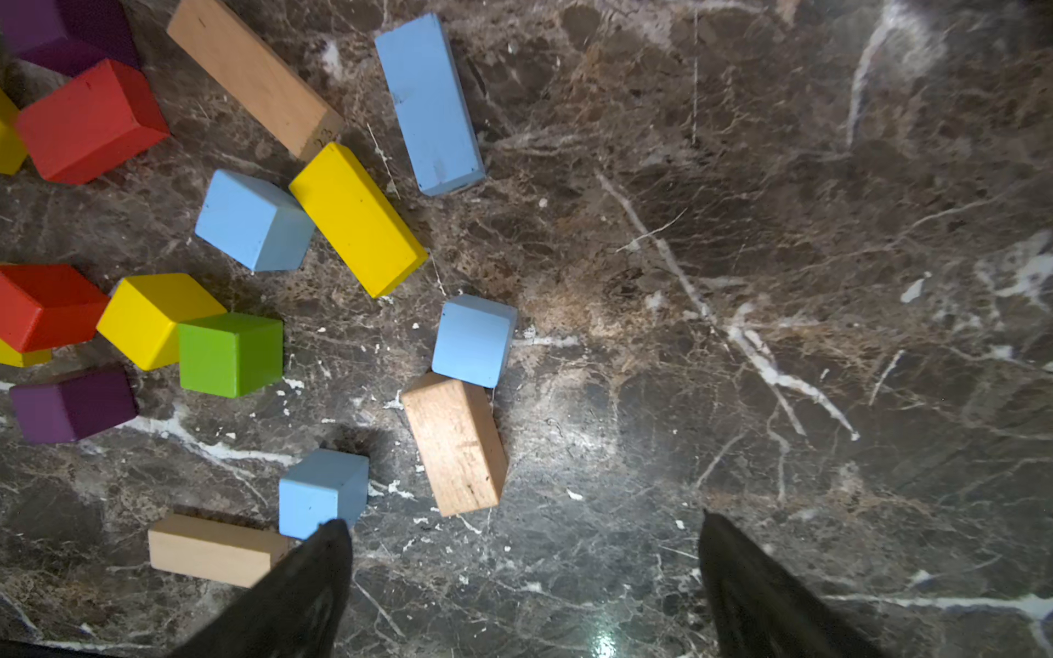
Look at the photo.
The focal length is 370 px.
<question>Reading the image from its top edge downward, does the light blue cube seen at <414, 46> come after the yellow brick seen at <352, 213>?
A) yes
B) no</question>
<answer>B</answer>
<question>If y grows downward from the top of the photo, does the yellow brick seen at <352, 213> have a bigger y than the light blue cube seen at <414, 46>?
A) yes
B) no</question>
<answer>A</answer>
